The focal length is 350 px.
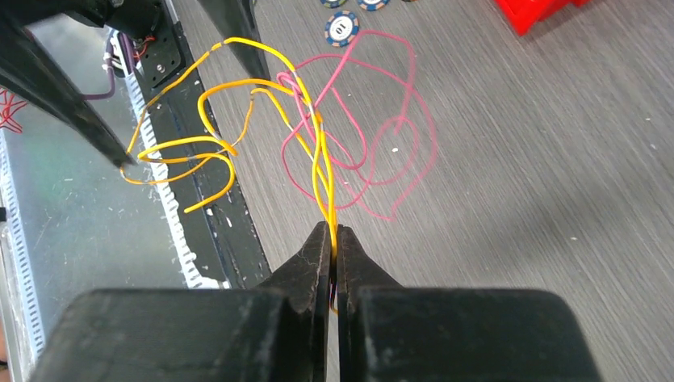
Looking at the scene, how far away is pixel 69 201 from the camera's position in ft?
1.887

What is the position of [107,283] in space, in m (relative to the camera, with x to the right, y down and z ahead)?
(-0.345, 0.139, 0.523)

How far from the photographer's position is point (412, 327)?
3.2 centimetres

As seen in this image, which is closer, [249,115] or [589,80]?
[589,80]

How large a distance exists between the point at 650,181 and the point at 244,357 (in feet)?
1.132

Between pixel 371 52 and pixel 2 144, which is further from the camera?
pixel 2 144

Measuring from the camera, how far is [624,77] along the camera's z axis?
277mm

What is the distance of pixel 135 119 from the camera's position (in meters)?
0.519

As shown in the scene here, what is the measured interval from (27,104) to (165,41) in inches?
14.56

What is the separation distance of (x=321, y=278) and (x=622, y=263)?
29.5 cm

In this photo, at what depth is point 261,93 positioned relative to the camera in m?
0.426

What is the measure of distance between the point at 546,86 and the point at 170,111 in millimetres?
455

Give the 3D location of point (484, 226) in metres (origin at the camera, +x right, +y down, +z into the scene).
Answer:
(0.134, 0.032, 0.314)

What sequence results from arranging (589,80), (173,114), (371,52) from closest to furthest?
1. (589,80)
2. (371,52)
3. (173,114)

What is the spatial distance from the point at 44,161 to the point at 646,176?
0.831 metres

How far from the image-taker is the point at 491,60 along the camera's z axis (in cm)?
32.0

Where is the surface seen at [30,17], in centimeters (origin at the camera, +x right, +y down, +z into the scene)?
(-14.3, -8.1, 16.4)

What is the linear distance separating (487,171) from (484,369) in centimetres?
31.3

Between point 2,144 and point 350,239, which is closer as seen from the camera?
point 350,239

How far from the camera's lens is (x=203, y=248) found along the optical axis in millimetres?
447

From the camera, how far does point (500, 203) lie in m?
0.310

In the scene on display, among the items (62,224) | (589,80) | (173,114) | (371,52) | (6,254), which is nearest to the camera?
(589,80)

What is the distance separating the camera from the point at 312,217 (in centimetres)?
38.8
